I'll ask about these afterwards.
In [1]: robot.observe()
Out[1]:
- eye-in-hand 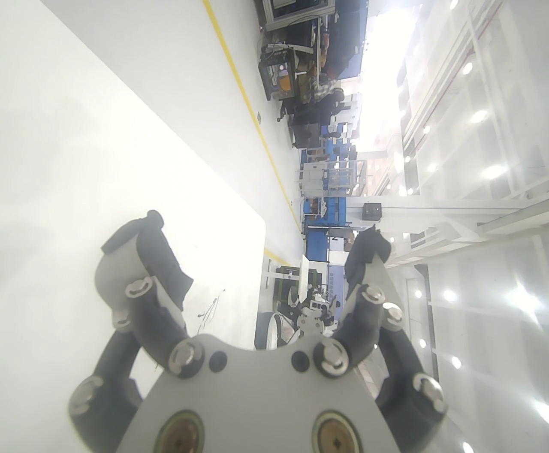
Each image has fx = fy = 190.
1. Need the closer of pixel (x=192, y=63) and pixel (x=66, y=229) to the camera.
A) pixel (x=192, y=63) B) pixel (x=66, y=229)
B
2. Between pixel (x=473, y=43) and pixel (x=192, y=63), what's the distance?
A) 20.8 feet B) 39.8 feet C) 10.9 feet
A
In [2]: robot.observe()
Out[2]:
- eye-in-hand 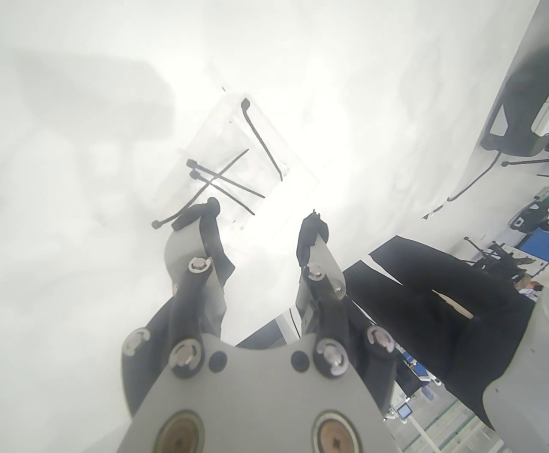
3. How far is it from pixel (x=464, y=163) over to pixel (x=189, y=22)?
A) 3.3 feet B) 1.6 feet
B
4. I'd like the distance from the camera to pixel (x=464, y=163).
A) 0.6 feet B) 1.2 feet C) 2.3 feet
B
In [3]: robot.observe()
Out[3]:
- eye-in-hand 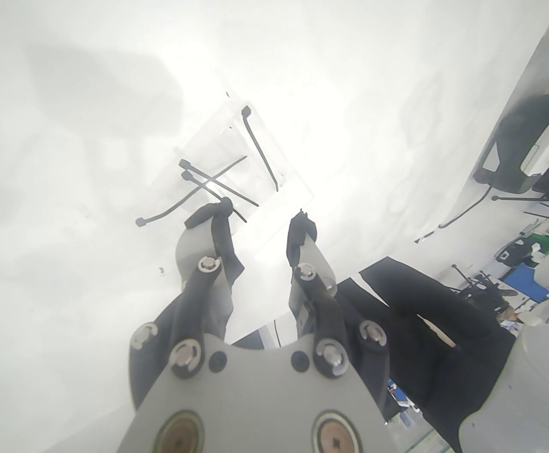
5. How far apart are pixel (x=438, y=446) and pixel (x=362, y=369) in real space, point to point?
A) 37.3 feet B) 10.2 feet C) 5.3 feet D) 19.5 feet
D
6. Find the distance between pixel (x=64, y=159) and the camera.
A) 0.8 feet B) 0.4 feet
B
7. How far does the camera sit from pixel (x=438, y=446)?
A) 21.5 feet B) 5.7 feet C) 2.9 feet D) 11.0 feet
D
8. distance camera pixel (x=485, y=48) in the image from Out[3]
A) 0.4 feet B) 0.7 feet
B
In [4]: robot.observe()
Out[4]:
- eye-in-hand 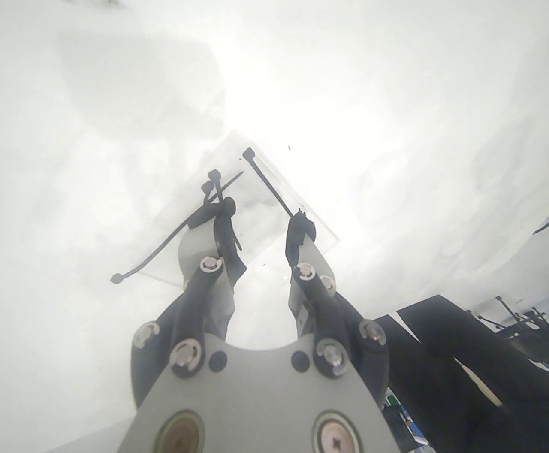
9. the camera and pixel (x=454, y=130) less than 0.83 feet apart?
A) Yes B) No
A
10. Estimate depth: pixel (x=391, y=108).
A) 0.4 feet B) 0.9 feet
A
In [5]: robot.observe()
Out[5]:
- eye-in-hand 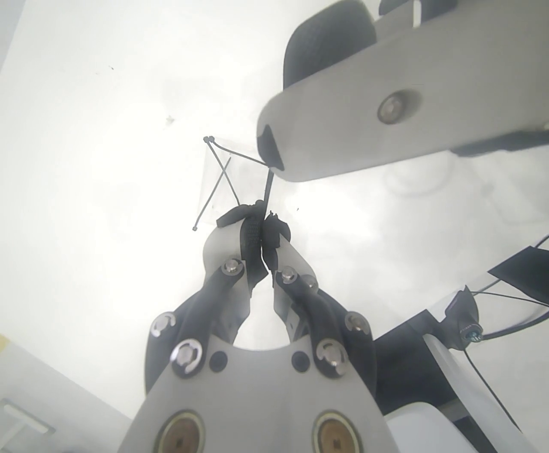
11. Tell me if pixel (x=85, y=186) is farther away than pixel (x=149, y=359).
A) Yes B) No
A
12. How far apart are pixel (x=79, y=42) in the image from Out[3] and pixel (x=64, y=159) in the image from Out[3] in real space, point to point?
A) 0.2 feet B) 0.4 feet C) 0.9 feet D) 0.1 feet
A
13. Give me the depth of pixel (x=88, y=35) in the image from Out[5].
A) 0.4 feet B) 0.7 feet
B
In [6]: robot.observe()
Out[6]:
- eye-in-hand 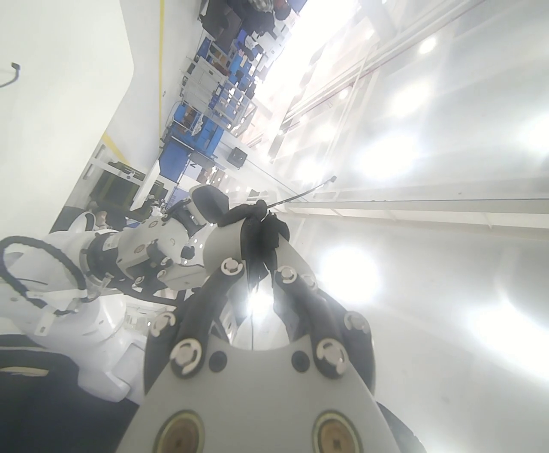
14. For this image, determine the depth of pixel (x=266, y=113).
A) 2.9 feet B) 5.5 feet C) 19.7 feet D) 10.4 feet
C
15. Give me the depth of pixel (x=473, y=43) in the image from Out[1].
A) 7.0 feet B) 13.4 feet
B
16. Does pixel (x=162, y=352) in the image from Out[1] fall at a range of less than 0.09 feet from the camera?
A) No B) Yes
A
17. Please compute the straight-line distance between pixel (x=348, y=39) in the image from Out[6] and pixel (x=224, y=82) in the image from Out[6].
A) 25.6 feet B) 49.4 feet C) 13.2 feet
C
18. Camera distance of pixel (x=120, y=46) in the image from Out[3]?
0.3 feet
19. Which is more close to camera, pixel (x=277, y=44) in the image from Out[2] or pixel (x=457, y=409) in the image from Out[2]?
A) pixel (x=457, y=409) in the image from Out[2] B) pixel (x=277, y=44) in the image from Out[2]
B
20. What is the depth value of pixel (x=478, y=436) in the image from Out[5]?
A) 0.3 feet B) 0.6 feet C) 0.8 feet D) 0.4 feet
C
